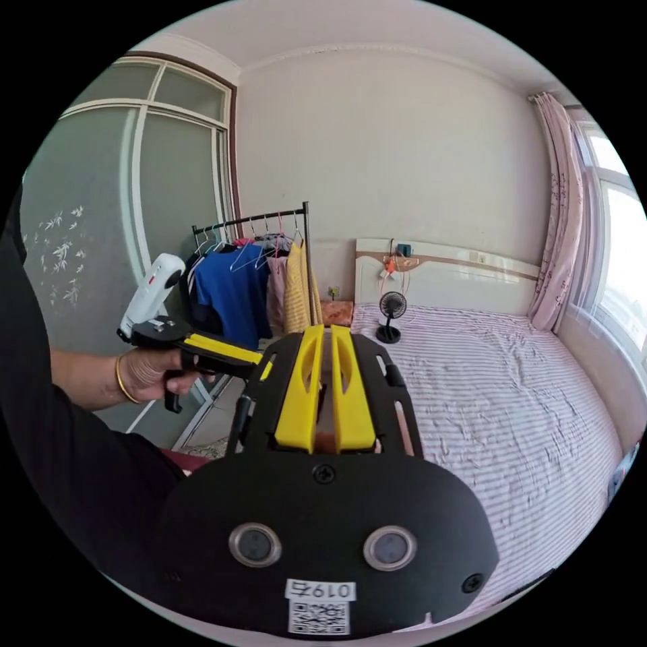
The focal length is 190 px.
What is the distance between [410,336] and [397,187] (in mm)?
1558

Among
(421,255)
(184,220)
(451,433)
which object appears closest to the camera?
(451,433)

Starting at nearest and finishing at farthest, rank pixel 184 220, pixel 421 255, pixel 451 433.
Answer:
pixel 451 433 → pixel 184 220 → pixel 421 255

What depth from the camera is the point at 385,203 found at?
171.5cm

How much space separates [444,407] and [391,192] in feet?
6.704

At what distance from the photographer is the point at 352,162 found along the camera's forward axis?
1.543 m

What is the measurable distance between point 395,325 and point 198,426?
8.328 feet

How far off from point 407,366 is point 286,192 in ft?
7.229

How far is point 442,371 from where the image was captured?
1.271 meters

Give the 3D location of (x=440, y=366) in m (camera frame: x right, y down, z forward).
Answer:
(0.894, 0.296, 1.312)

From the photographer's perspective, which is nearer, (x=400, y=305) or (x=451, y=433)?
(x=451, y=433)

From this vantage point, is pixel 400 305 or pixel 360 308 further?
pixel 360 308

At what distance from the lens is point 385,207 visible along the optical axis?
5.711 ft

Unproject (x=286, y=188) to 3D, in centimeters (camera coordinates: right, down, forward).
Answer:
(-45.2, -160.9, 180.5)

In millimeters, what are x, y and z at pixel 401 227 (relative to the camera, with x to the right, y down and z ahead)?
(821, -1105, 1809)

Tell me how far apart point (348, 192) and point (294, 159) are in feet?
2.443

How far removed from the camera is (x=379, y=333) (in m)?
1.721

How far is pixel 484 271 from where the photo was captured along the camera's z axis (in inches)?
68.07

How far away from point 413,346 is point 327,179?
192.6 cm

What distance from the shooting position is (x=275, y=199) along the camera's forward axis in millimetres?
1889

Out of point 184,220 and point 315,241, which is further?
point 315,241

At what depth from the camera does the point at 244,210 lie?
6.532 feet

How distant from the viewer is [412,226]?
1771 millimetres
